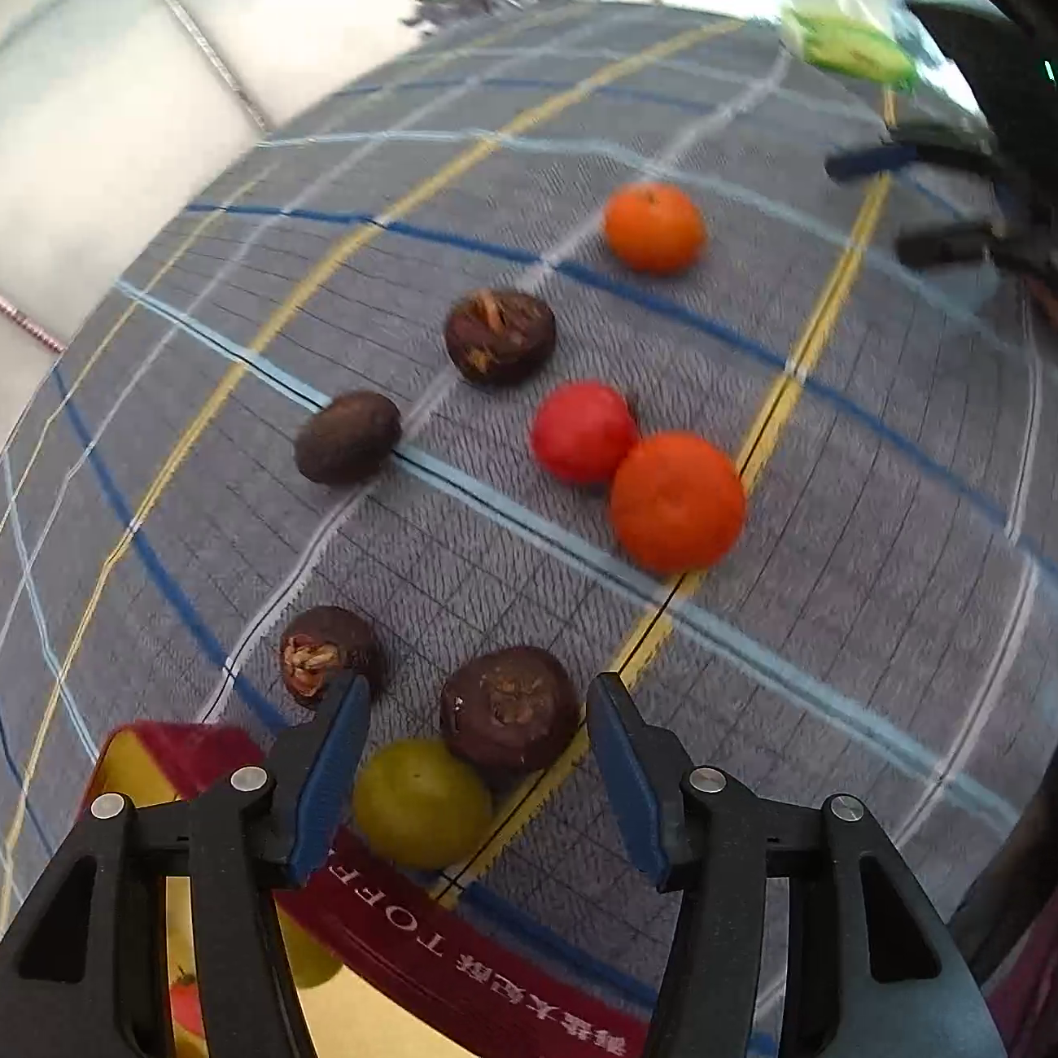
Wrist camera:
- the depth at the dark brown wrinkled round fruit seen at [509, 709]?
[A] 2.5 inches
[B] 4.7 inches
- [B] 4.7 inches
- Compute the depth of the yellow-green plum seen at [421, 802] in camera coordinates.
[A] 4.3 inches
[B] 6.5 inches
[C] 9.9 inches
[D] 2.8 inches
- [A] 4.3 inches
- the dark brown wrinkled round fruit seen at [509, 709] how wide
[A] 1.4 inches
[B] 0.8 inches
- [A] 1.4 inches
